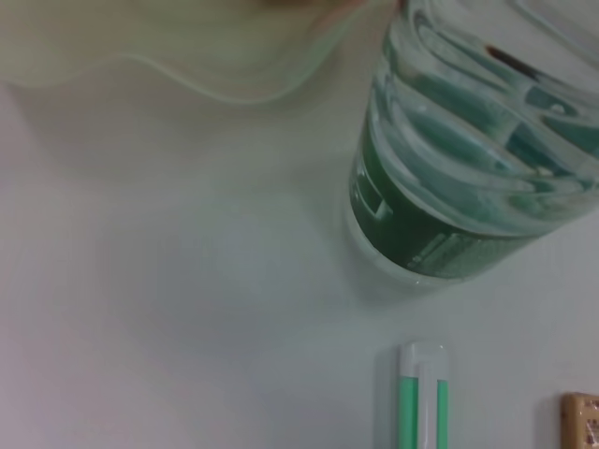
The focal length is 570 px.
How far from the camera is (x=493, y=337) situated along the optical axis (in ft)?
0.665

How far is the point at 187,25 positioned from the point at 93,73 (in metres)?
0.043

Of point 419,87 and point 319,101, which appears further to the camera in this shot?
point 319,101

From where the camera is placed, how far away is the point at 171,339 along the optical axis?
20.4 cm

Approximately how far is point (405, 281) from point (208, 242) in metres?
0.074

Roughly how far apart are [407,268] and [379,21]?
11.2 cm

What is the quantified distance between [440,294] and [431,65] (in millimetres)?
123

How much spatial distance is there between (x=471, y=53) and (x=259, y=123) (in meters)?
0.140

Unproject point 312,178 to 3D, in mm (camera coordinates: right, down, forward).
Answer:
(7, -19, 219)

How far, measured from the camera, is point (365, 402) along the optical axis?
0.198 m

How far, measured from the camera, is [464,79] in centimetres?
9.6

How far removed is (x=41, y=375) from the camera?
0.202 metres

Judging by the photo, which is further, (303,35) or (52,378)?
(303,35)

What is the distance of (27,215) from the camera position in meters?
0.217

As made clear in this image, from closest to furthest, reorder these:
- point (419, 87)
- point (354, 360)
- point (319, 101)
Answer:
1. point (419, 87)
2. point (354, 360)
3. point (319, 101)

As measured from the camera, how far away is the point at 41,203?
218 mm

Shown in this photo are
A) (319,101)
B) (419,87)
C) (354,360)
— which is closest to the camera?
(419,87)

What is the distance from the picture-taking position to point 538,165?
101 mm

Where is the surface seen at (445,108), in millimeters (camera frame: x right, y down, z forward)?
(27, -21, 102)

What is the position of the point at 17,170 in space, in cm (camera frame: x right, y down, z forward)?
(-10.6, -2.2, 22.2)

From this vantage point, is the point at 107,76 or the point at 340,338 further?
the point at 107,76

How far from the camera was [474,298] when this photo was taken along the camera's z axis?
20.6 cm

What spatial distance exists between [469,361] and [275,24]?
5.91 inches
